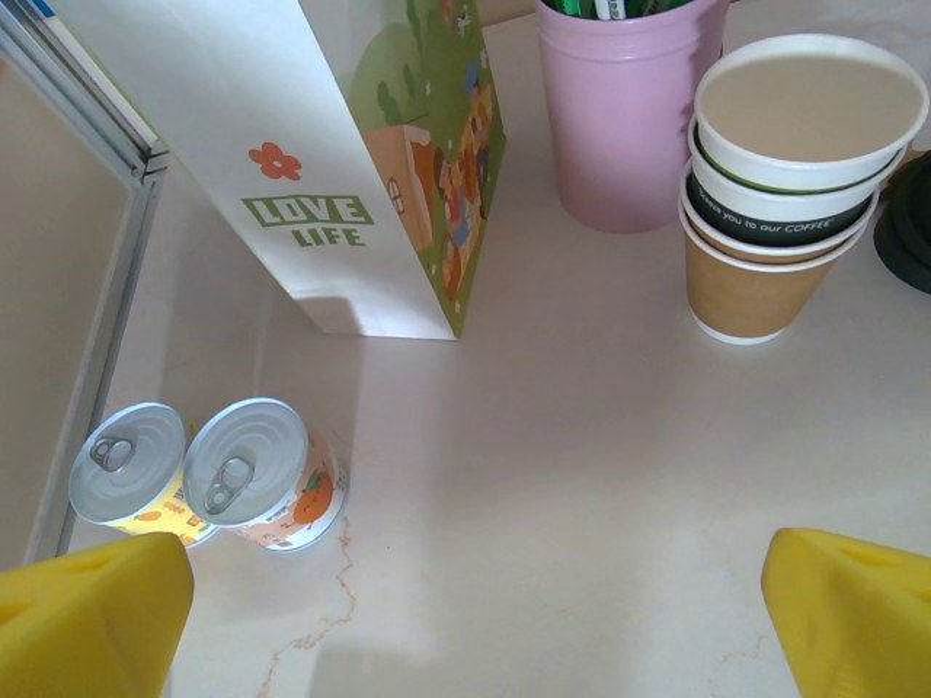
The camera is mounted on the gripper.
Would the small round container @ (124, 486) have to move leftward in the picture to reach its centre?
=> no
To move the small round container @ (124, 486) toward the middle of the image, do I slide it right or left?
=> right
